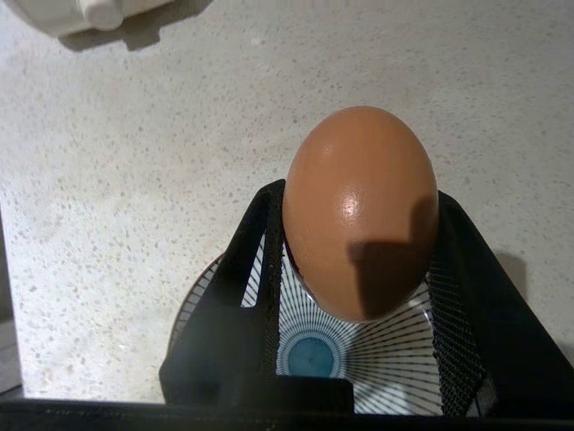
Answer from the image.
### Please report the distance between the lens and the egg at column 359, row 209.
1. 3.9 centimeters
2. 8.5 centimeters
2. 8.5 centimeters

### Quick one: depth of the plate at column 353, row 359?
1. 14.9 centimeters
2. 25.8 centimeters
2. 25.8 centimeters

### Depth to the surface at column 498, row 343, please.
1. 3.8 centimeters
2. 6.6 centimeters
2. 6.6 centimeters

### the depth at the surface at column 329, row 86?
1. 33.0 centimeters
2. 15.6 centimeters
1. 33.0 centimeters

